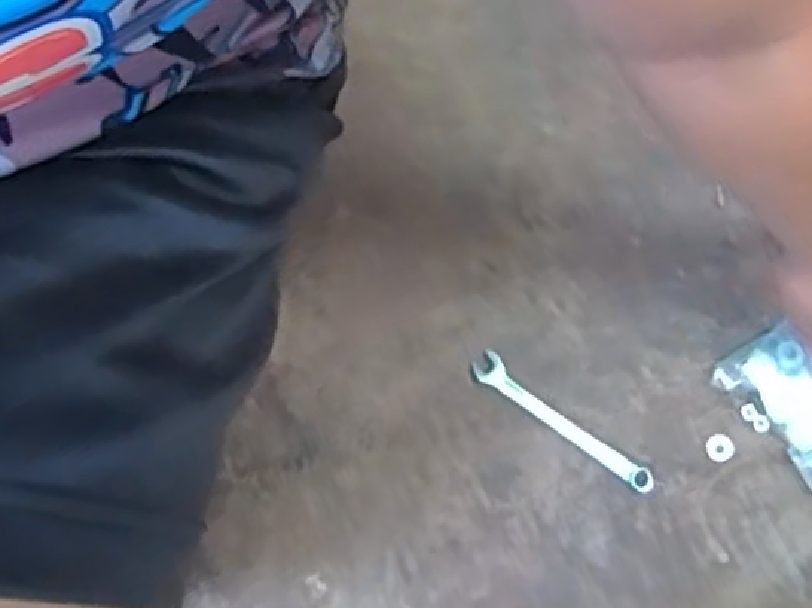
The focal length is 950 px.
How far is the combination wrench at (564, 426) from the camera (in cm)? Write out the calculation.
Opposite edges: (476, 360), (651, 492)
True size parallel to the image plane ≈ 15.1 cm
Size in the image = sqrt((651 - 476)^2 + (492 - 360)^2) = 219 px
Distance from the camera = focal length * true size / size in the image = 950 * 15.1 / 219 = 65.5 cm
